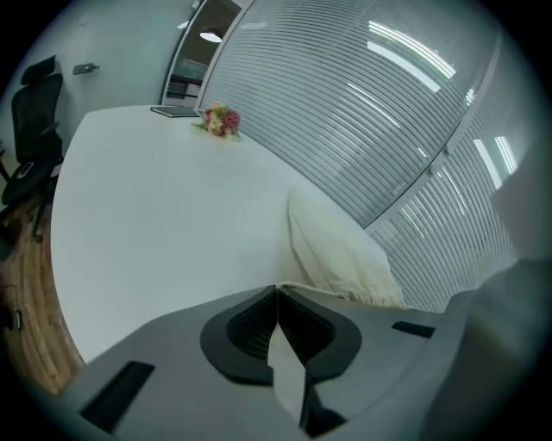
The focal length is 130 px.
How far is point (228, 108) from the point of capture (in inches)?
12.97

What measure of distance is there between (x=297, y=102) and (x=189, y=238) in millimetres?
571

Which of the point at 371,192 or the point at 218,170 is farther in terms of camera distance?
the point at 371,192

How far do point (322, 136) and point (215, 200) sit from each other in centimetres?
44.0

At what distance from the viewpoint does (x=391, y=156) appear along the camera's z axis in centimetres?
32.3

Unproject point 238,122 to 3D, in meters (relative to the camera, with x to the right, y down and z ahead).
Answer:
(-0.126, -0.335, 0.368)

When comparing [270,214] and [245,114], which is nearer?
[270,214]

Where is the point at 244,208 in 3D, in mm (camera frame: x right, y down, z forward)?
(-53, -23, 213)

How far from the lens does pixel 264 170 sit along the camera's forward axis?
1.131ft

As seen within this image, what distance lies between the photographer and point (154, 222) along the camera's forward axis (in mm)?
120

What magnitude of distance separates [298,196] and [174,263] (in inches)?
11.69

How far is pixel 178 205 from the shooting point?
15.1cm

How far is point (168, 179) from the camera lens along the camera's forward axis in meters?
0.17

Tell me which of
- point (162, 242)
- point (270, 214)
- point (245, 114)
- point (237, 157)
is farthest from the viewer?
point (245, 114)

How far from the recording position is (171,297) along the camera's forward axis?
0.300 feet

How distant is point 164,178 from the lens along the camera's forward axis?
164mm

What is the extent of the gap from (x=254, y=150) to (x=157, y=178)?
1.141 ft

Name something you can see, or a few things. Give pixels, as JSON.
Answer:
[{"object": "thin cream drawstring", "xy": [320, 289]}, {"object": "bag", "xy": [340, 249]}]
